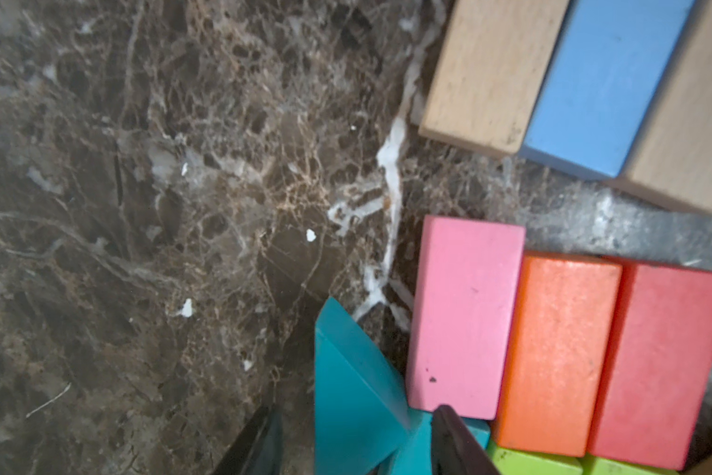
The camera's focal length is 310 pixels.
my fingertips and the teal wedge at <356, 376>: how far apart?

17 mm

